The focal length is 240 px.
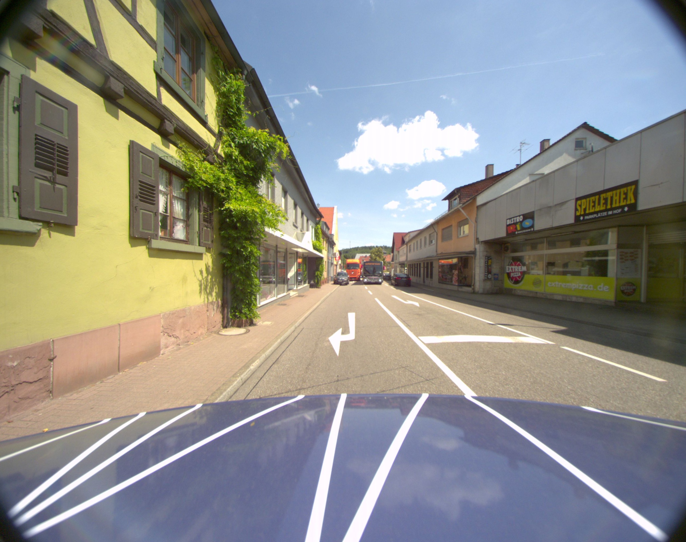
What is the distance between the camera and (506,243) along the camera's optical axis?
15.5 meters

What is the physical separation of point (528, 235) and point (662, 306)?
5354mm

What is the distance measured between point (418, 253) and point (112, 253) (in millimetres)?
34022

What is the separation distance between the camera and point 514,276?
15206mm

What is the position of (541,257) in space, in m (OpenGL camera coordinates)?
(13.03, 1.07, -15.92)

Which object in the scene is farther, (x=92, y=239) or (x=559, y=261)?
(x=559, y=261)

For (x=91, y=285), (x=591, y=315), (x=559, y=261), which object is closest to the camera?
(x=91, y=285)

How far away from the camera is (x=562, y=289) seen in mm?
11833

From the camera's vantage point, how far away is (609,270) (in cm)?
975

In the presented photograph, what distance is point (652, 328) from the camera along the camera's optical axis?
668cm

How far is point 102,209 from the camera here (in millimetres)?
3177

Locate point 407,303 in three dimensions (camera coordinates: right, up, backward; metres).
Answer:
(3.36, -1.57, -12.88)

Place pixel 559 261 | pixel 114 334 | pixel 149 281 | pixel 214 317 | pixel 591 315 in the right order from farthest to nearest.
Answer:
1. pixel 559 261
2. pixel 591 315
3. pixel 214 317
4. pixel 149 281
5. pixel 114 334

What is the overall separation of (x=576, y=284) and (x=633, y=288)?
1775 mm

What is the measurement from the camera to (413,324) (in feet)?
24.8

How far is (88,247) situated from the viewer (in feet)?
9.94

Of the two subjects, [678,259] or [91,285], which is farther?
[678,259]

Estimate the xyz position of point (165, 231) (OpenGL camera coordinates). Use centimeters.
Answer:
(-355, 85, -479)

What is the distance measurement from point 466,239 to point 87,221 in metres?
20.0

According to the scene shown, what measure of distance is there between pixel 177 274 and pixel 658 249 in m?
16.3

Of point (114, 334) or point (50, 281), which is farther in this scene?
point (114, 334)

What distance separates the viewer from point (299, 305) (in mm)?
11636

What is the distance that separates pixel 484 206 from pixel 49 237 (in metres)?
18.9
